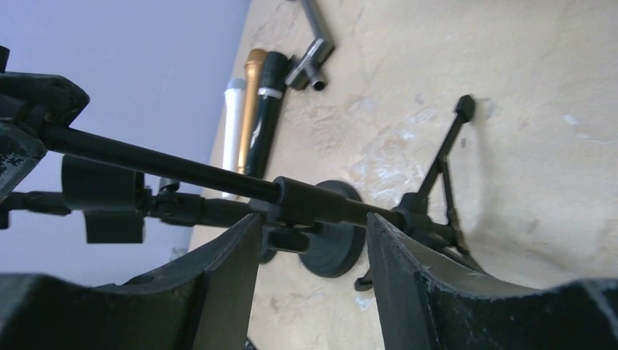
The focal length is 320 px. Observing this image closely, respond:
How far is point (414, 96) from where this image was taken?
309mm

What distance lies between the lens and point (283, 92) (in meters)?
0.520

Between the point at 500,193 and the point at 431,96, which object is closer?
the point at 500,193

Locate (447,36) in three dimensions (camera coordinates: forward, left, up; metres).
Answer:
(0.291, -0.123, 0.132)

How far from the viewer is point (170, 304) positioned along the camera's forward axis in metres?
0.065

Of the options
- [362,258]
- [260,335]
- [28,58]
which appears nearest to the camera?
[362,258]

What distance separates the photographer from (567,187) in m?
0.198

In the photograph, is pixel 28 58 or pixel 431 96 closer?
pixel 431 96

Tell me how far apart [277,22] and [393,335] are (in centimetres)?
62.0

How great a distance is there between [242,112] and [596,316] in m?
0.599

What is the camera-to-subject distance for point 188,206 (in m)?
0.262

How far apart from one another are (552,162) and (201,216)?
26.5 cm

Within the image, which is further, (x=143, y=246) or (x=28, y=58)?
(x=143, y=246)

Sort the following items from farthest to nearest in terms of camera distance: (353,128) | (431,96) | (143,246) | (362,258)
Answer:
(143,246) → (353,128) → (362,258) → (431,96)

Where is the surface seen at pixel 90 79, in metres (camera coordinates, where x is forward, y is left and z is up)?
(0.644, 0.463, 0.206)

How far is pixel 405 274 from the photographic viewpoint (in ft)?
0.290

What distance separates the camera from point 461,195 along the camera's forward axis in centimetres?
25.1

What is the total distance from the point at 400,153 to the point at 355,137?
0.233 feet

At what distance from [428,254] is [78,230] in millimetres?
797

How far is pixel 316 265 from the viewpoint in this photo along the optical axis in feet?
1.149

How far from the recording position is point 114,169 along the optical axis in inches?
7.77

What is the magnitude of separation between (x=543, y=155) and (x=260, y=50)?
46.8cm

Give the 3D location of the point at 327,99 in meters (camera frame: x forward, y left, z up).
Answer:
(0.421, -0.017, 0.106)
